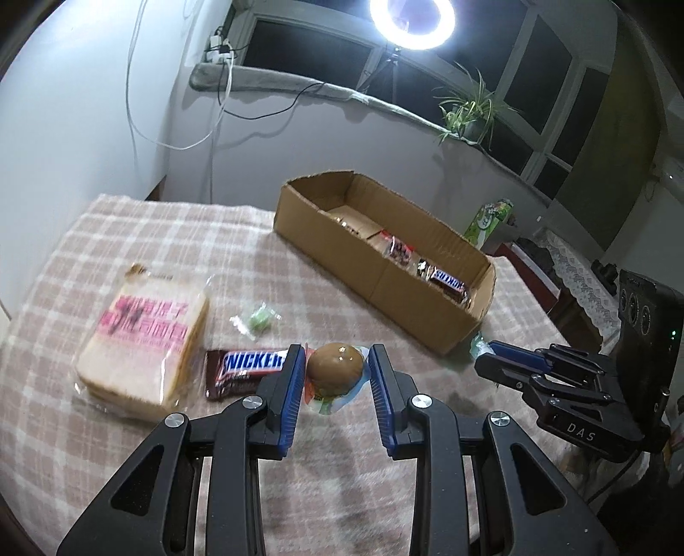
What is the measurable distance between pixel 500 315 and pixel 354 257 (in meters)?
0.27

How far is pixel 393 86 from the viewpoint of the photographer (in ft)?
2.00

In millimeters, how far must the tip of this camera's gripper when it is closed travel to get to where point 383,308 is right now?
146

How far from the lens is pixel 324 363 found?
115mm

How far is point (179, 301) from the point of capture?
0.16 m

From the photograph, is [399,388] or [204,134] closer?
[399,388]

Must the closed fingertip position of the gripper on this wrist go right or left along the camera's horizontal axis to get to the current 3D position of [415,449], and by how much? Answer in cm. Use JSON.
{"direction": "right", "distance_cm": 2.4}

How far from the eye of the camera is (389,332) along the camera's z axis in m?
0.26

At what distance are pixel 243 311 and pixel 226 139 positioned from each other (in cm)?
59.4

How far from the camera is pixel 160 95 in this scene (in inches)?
14.71

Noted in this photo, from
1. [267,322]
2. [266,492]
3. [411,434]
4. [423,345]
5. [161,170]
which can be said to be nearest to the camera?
[411,434]

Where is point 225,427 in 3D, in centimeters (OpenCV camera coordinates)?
(-3.2, 4.2, 6.4)

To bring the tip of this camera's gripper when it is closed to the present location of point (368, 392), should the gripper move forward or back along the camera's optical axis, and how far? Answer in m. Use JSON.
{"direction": "forward", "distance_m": 0.068}

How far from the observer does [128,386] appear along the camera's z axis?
0.11 metres

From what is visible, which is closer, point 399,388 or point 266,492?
point 399,388

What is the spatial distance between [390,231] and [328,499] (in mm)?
362

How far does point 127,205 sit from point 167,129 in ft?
1.35

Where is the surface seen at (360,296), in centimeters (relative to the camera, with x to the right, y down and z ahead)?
(2.5, 1.3, 28.1)

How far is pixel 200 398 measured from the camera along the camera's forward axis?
0.15m

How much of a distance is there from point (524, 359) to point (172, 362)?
0.25 meters

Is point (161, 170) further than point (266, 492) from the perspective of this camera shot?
Yes

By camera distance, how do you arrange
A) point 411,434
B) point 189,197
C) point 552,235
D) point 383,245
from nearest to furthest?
point 411,434
point 383,245
point 189,197
point 552,235

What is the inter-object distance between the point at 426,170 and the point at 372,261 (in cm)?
68.7

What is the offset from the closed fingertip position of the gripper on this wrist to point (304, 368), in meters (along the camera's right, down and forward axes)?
(-0.015, 0.004, -0.015)

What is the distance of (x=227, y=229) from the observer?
0.29 m

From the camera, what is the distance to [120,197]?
0.26m

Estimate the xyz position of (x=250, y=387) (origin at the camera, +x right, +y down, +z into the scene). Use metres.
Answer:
(-0.059, 0.071, 0.163)
